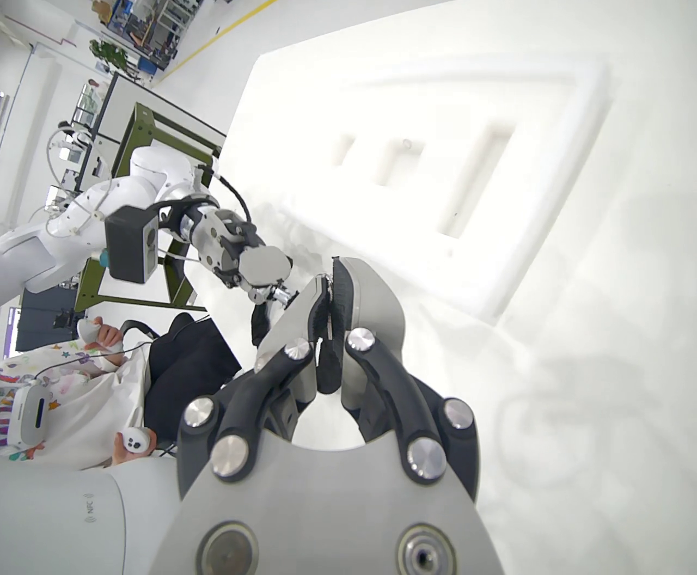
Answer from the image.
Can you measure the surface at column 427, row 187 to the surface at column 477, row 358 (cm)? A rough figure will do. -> roughly 16 cm
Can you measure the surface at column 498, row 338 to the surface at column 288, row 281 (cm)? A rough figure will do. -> roughly 30 cm
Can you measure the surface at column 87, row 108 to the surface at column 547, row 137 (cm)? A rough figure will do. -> roughly 681 cm
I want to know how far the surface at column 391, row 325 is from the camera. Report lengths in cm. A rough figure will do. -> It's roughly 9 cm from the lens.
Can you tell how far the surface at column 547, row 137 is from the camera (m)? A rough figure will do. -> Roughly 0.18 m from the viewpoint.
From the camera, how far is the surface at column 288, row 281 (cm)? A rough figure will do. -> Close to 41 cm.
